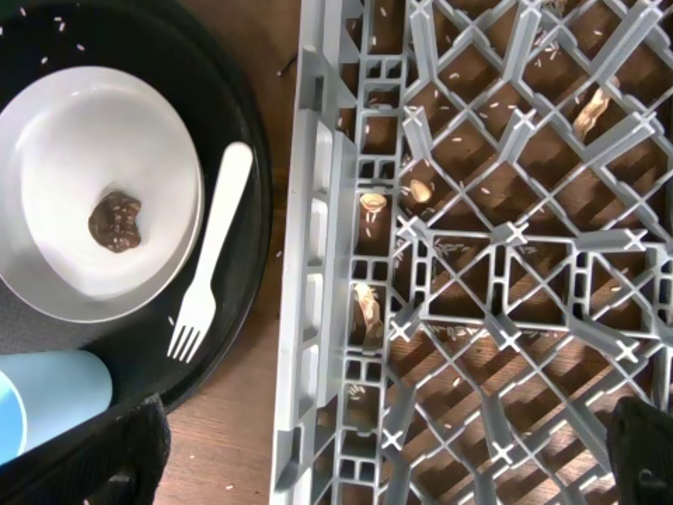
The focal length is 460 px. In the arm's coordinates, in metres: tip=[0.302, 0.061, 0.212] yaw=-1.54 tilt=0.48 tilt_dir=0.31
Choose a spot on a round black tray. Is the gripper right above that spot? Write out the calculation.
Round black tray: pixel (140, 37)
Going straight down, the gripper lands at: (428, 317)
Offset right in the image ≈ -0.221 m
Offset up in the image ≈ 0.207 m
Image right, in the arm's axes = (cos(yaw), sin(yaw)) = (cos(-1.54), sin(-1.54)) = (0.031, -1.000)
Image up, in the arm's axes = (-sin(yaw), cos(yaw)) = (1.000, 0.031)
Move = offset right · image right + offset up · image up = -0.221 · (0.031, -1.000) + 0.207 · (1.000, 0.031) = (0.200, 0.227) m
Target = tip + move = (0.302, 0.061) + (0.200, 0.227) = (0.502, 0.288) m
Length of the move = √(0.200² + 0.227²) = 0.303 m
Lined up (within 0.02 m)? 0.303 ≥ 0.02, so no
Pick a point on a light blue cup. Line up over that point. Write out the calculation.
Light blue cup: pixel (28, 401)
Going straight down, the gripper lands at: (428, 317)
Offset right in the image ≈ -0.236 m
Offset up in the image ≈ -0.050 m
Image right, in the arm's axes = (cos(yaw), sin(yaw)) = (cos(-1.54), sin(-1.54)) = (0.031, -1.000)
Image up, in the arm's axes = (-sin(yaw), cos(yaw)) = (1.000, 0.031)
Move = offset right · image right + offset up · image up = -0.236 · (0.031, -1.000) + (-0.050) · (1.000, 0.031) = (-0.057, 0.234) m
Target = tip + move = (0.302, 0.061) + (-0.057, 0.234) = (0.245, 0.295) m
Length of the move = √((-0.057)² + 0.234²) = 0.241 m
Lined up to begin with (within 0.02 m)? 0.241 ≥ 0.02, so no
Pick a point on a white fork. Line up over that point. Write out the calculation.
White fork: pixel (199, 306)
Going straight down, the gripper lands at: (428, 317)
Offset right in the image ≈ -0.165 m
Offset up in the image ≈ 0.003 m
Image right, in the arm's axes = (cos(yaw), sin(yaw)) = (cos(-1.54), sin(-1.54)) = (0.031, -1.000)
Image up, in the arm's axes = (-sin(yaw), cos(yaw)) = (1.000, 0.031)
Move = offset right · image right + offset up · image up = -0.165 · (0.031, -1.000) + 0.003 · (1.000, 0.031) = (-0.002, 0.165) m
Target = tip + move = (0.302, 0.061) + (-0.002, 0.165) = (0.300, 0.226) m
Length of the move = √((-0.002)² + 0.165²) = 0.165 m
Lined up to begin with (within 0.02 m)? 0.165 ≥ 0.02, so no
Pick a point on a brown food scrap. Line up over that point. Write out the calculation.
Brown food scrap: pixel (112, 218)
Going straight down, the gripper lands at: (428, 317)
Offset right in the image ≈ -0.234 m
Offset up in the image ≈ 0.067 m
Image right, in the arm's axes = (cos(yaw), sin(yaw)) = (cos(-1.54), sin(-1.54)) = (0.031, -1.000)
Image up, in the arm's axes = (-sin(yaw), cos(yaw)) = (1.000, 0.031)
Move = offset right · image right + offset up · image up = -0.234 · (0.031, -1.000) + 0.067 · (1.000, 0.031) = (0.060, 0.236) m
Target = tip + move = (0.302, 0.061) + (0.060, 0.236) = (0.362, 0.297) m
Length of the move = √(0.060² + 0.236²) = 0.244 m
Lined up to begin with (within 0.02 m)? 0.244 ≥ 0.02, so no
